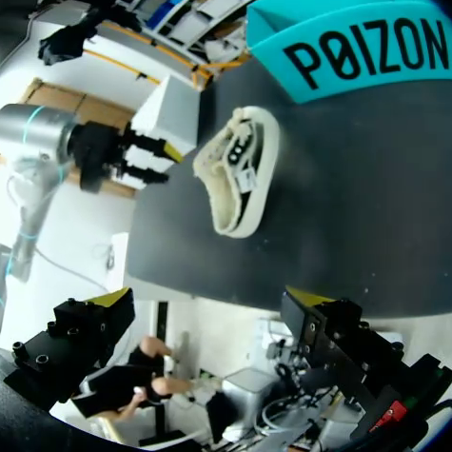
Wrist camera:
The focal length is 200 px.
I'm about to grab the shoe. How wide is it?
143 mm

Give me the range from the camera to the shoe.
308 mm

